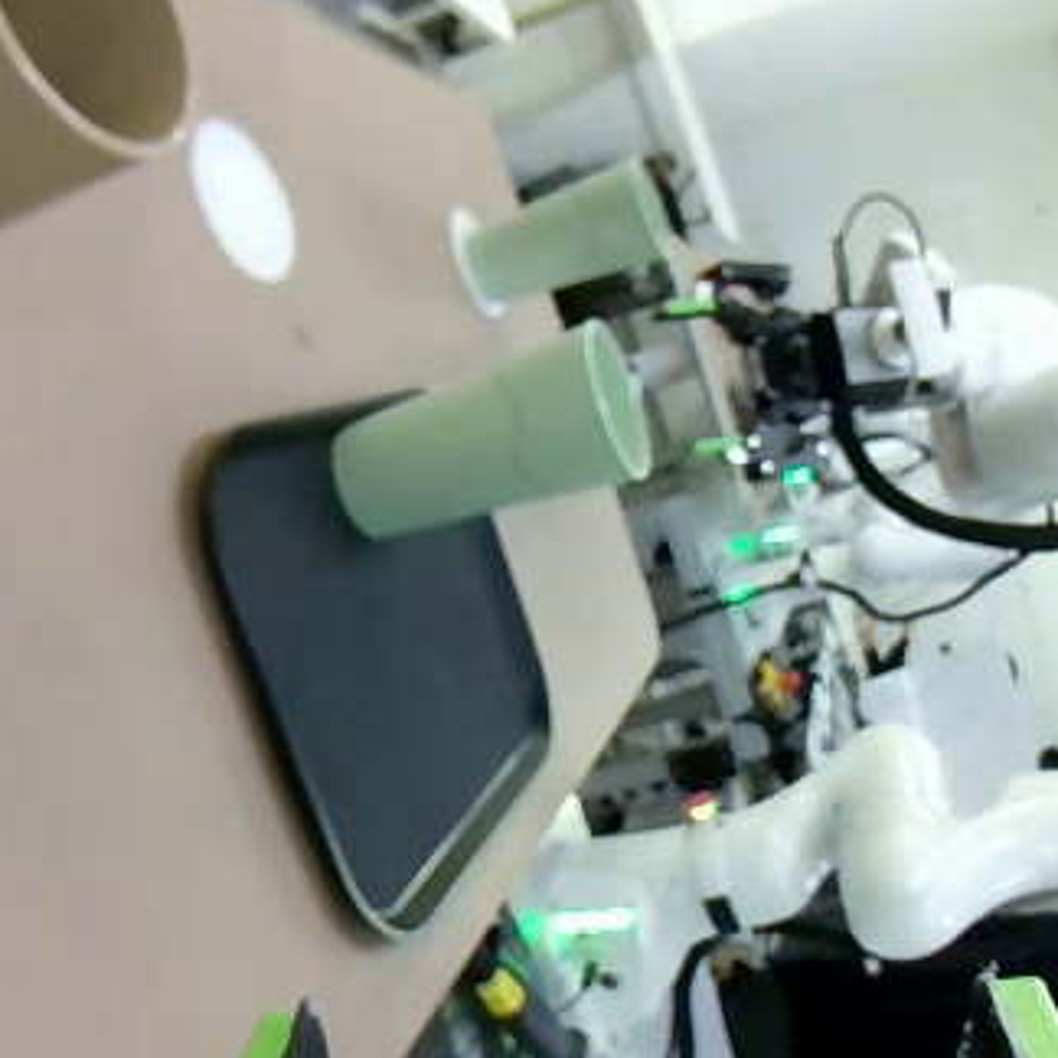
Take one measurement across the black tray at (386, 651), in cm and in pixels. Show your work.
Physical span ~ 26.1 cm
Edge pixels: (299, 419), (470, 857)
Apparent span = sqrt((470 - 299)**2 + (857 - 419)**2) = 470 px
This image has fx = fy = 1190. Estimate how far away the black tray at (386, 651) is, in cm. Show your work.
Distance = focal length * physical span / apparent span = 1190 * 26.1 / 470 = 66.1 cm
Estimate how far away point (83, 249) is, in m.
0.471
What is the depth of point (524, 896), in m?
1.075
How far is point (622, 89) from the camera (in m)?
3.848
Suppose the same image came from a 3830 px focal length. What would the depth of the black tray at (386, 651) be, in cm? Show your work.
Distance = focal length * physical span / apparent span = 3830 * 26.1 / 470 = 212.7 cm
